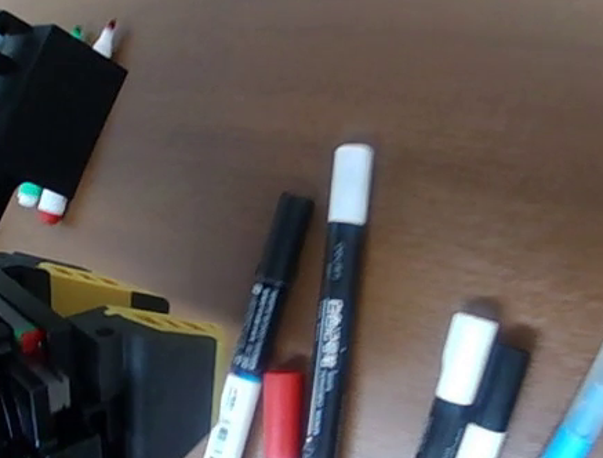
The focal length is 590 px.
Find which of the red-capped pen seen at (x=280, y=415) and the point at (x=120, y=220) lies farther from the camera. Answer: Looks like the point at (x=120, y=220).
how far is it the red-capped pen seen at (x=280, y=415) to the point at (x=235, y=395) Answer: Around 0.023 metres, point to point.
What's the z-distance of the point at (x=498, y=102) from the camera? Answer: Looks like 0.224 metres.
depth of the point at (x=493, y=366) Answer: About 0.199 metres from the camera.
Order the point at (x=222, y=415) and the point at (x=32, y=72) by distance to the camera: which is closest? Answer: Closer: the point at (x=32, y=72)
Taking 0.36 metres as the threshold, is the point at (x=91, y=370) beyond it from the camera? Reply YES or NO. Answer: NO.
